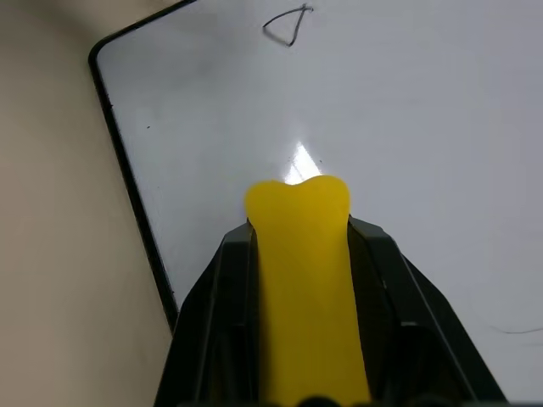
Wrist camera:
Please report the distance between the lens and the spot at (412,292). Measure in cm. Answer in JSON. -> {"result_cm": 6.6}
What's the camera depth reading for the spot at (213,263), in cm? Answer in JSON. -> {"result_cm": 7.8}
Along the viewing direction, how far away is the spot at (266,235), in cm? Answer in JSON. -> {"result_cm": 9.5}
